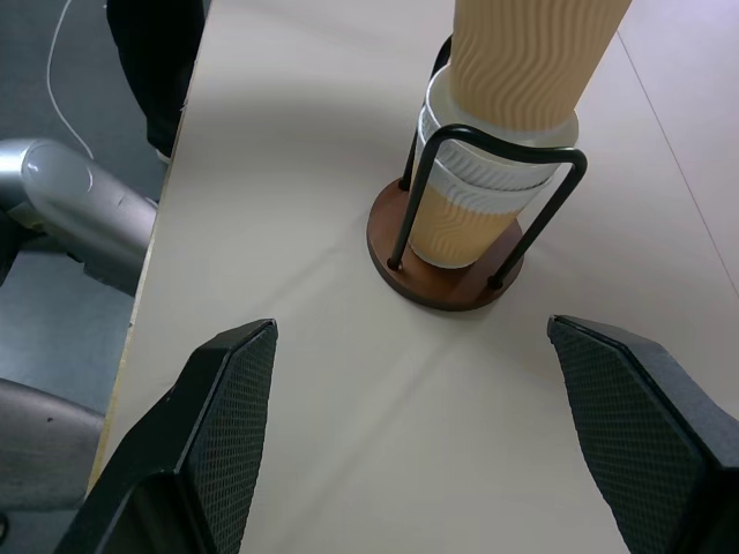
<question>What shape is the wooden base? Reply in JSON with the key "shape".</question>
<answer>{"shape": "round"}</answer>
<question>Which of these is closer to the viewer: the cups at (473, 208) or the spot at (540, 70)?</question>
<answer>the spot at (540, 70)</answer>
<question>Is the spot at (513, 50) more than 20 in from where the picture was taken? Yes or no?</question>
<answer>no</answer>
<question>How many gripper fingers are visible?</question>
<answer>Two gripper fingers are visible.</answer>
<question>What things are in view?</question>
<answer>In view are stacked paper cups in a black metal and wood holder, a pale tabletop, two dark gripper fingers, silvery rounded parts, a white cable and part of someone's dark-clothed leg.</answer>
